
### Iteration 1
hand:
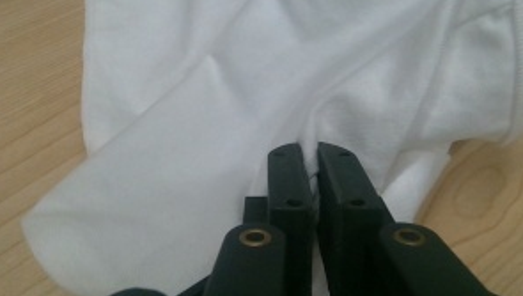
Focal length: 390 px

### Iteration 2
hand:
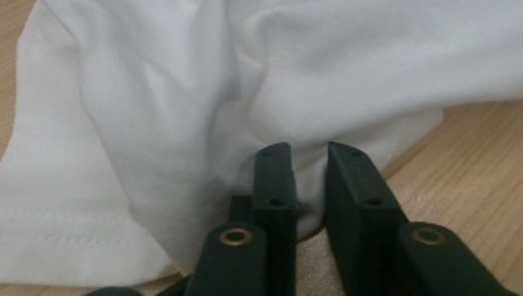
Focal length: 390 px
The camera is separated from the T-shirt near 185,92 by 9.3 centimetres.
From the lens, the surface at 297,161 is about 10.1 centimetres away.
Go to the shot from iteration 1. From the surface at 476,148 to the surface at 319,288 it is 8.7 centimetres.
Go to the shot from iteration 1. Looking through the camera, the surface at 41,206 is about 12.0 centimetres away.
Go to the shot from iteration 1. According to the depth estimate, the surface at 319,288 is 9.6 centimetres from the camera.
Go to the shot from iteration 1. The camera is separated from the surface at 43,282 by 11.9 centimetres.
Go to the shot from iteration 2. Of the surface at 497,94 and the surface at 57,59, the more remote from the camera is the surface at 57,59.
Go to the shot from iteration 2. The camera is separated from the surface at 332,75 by 10.7 centimetres.
